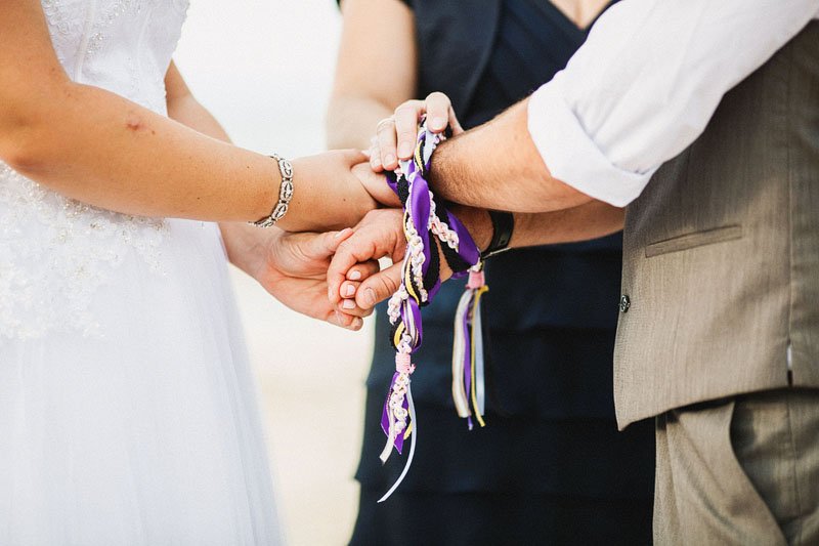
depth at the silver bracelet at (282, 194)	120.4 centimetres
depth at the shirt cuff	105.1 centimetres
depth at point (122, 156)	107.1 centimetres
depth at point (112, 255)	109.7 centimetres
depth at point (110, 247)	110.1 centimetres
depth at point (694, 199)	106.8 centimetres
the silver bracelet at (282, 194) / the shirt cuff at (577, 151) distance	30.0 centimetres
